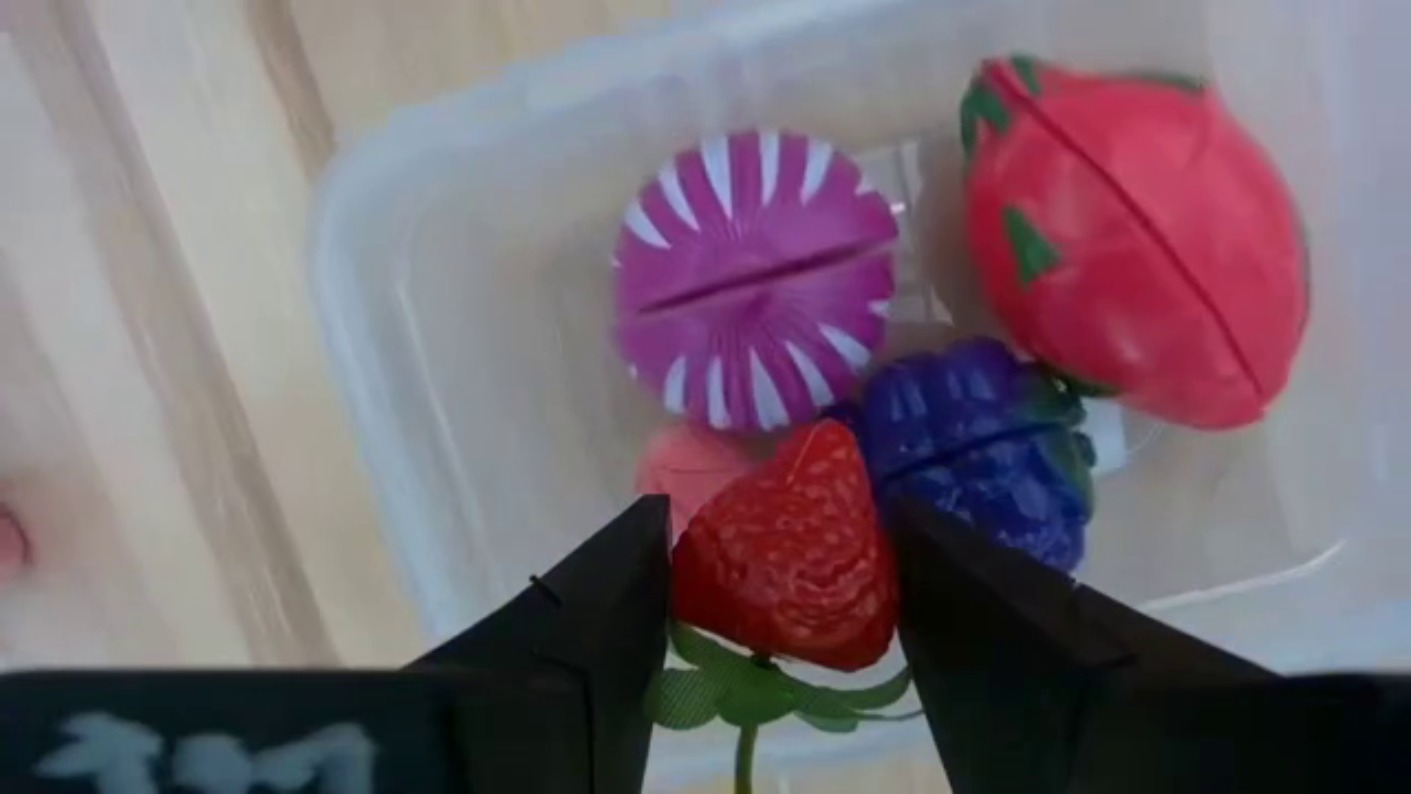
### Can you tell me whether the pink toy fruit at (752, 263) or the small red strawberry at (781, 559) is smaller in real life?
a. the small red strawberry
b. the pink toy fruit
a.

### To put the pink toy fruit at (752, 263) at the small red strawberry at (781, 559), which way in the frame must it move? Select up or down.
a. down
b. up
a.

